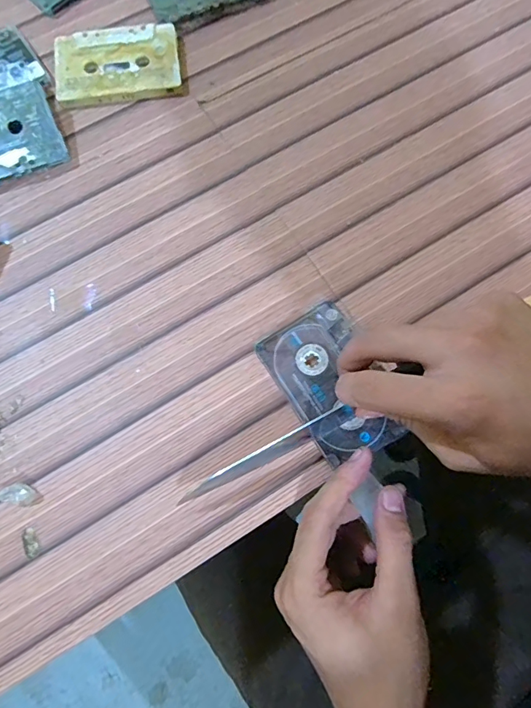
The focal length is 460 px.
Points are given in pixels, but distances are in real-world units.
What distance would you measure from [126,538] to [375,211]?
28.4 centimetres

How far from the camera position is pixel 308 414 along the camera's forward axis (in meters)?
0.294

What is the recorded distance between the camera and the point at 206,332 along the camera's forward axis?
0.319 m

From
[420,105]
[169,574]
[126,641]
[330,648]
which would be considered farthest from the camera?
[126,641]

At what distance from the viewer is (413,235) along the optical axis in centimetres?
33.8

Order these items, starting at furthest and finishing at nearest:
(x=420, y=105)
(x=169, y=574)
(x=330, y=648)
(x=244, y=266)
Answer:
(x=420, y=105) > (x=244, y=266) > (x=169, y=574) > (x=330, y=648)

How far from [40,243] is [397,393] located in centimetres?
27.8

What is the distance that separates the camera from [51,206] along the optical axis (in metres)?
0.348

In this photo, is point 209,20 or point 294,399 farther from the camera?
point 209,20

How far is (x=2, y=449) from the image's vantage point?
0.298m

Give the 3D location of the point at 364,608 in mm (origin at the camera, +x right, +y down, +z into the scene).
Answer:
(54, 138, 249)

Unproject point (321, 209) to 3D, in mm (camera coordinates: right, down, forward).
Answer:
(42, -109, 343)

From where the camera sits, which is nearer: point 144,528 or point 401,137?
point 144,528

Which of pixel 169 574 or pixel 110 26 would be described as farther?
pixel 110 26

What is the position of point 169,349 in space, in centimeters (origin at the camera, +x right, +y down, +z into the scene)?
(-6.6, -0.3, 31.6)

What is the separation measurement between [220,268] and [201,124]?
127mm

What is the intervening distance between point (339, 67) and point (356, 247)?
166mm

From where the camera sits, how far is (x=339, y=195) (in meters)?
0.346

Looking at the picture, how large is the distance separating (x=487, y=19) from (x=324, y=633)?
1.599 feet

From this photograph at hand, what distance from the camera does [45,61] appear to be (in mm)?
386

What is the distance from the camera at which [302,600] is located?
248 mm

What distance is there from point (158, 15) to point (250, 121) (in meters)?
0.131

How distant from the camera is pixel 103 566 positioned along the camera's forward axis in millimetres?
277
